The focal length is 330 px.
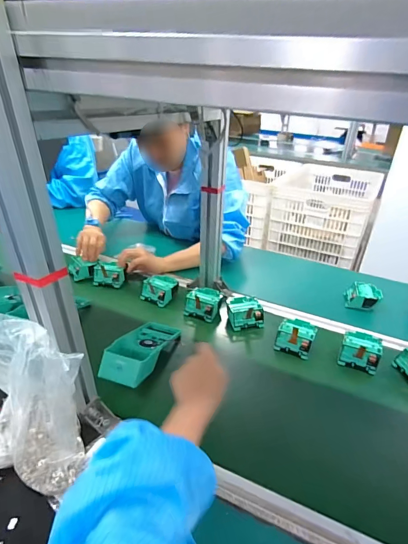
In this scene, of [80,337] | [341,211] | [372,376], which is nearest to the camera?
[80,337]

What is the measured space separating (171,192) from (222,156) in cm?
38.8

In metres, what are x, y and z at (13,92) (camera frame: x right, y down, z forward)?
(-0.161, -0.150, 0.314)

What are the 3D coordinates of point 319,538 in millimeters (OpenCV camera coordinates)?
(142, 325, 353)

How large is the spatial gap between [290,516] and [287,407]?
24.8 centimetres

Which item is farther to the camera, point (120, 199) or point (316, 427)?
point (120, 199)

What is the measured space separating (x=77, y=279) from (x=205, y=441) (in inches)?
20.63

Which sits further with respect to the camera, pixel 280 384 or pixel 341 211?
pixel 341 211

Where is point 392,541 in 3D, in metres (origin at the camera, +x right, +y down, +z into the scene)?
(0.298, 0.424, 0.449)

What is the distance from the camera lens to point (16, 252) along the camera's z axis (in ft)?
1.195

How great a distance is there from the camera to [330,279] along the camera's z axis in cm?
95.0

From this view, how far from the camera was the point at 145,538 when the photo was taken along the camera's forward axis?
229 mm

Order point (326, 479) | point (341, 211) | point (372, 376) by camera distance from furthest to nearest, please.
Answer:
point (341, 211), point (372, 376), point (326, 479)

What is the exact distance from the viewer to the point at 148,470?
263 millimetres

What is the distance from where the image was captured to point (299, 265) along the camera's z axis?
1067 mm

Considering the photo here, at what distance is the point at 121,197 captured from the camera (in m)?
1.131

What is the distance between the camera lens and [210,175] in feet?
2.343

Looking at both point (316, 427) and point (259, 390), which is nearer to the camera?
point (316, 427)

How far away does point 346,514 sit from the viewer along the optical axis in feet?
1.657

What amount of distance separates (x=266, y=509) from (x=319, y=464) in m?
0.221

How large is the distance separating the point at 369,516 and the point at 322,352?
289 millimetres

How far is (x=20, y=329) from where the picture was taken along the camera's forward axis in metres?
0.362

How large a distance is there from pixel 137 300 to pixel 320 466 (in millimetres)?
542
